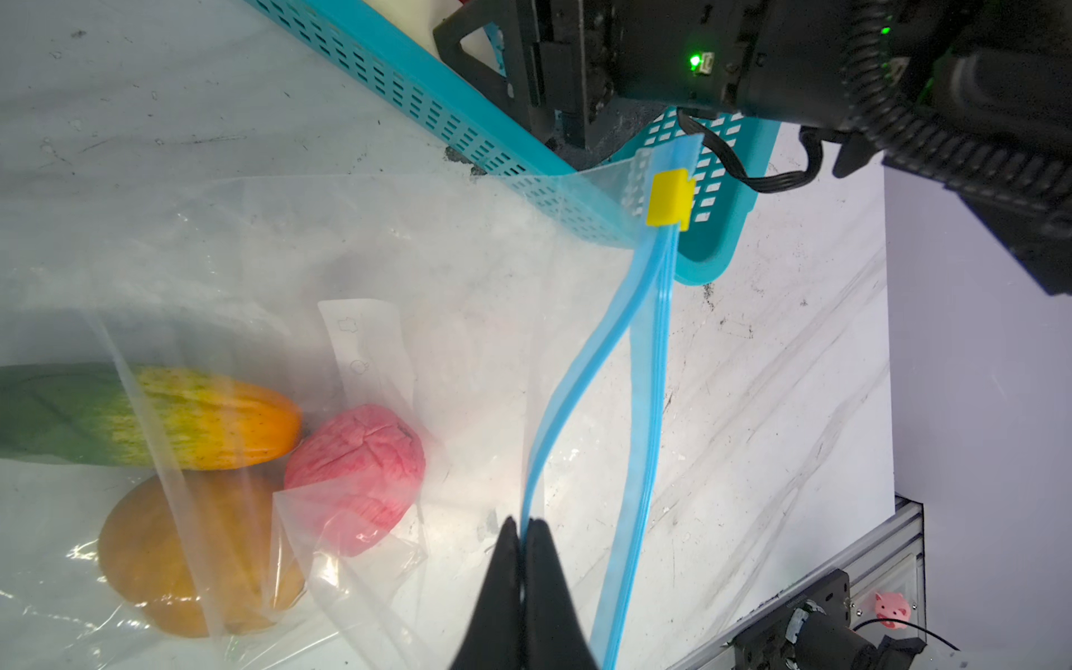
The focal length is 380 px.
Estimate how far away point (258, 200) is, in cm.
21.3
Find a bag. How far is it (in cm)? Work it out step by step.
Position in the image: (370, 319)
Endpoints: (339, 177), (339, 632)
Span in pixels = 632 − 177 = 455 px
Physical span ≈ 26.3 cm
Depth = focal length × physical span / span in pixels = 380 × 26.3 / 455 = 22.0 cm
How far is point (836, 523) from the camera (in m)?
0.472
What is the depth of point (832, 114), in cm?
13.4
